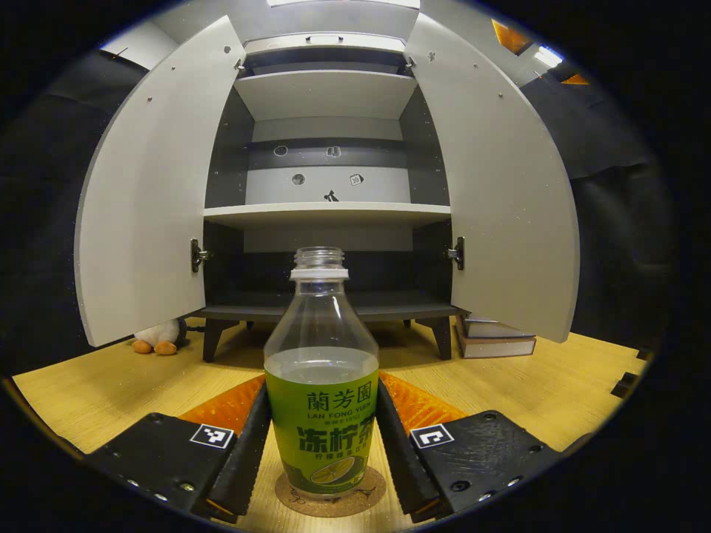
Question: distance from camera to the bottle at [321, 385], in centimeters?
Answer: 8.5

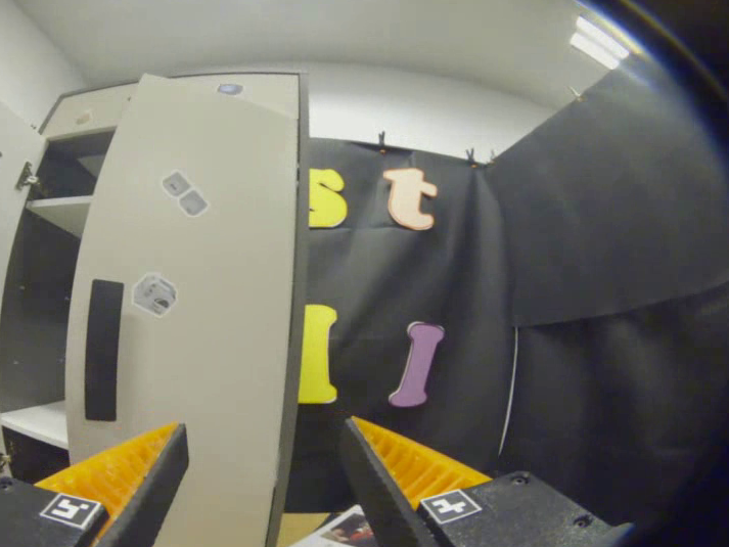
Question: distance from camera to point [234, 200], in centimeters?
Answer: 39.8

